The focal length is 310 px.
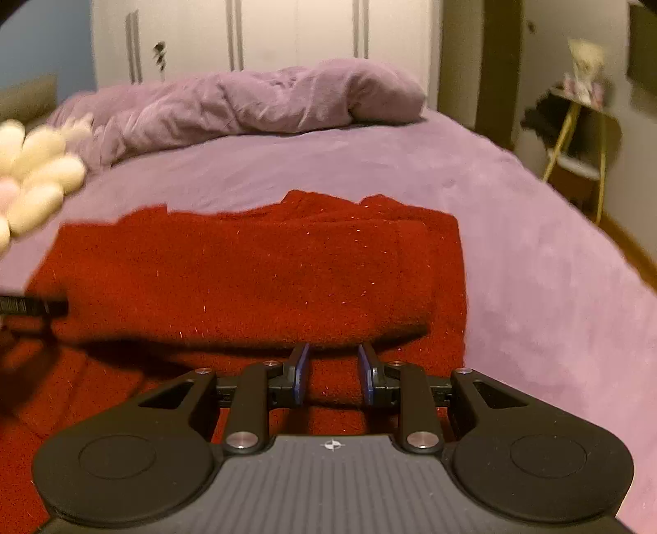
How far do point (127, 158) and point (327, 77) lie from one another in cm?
60.5

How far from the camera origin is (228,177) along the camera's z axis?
0.457 meters

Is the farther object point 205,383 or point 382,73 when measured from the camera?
point 382,73

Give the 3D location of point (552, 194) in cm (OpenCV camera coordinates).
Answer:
(35.8, -13.7, 38.9)

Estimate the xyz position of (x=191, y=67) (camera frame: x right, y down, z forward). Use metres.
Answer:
(-0.943, -1.414, 1.529)

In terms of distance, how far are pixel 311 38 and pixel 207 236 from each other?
189.5 centimetres

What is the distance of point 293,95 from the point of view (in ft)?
2.149

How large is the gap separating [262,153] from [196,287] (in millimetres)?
415

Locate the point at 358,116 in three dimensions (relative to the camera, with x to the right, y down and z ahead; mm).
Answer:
(65, -406, 686)

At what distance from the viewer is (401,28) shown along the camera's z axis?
139.2 cm

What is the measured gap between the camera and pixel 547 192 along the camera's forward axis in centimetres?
39.6

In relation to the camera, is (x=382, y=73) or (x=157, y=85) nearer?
(x=382, y=73)

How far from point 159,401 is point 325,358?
105 millimetres

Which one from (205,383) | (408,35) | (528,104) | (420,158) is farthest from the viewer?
(528,104)

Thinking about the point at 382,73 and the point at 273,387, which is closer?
the point at 273,387

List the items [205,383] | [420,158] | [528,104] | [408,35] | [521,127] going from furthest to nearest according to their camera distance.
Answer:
[528,104], [521,127], [408,35], [420,158], [205,383]

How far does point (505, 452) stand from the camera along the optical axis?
4.7 centimetres

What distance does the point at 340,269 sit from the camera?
0.204 meters

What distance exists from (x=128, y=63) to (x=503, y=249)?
2.514 metres

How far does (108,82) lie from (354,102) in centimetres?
219.8

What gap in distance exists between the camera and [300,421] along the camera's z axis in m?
0.142

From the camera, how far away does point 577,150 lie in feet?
4.533

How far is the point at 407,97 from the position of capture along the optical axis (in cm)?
64.8
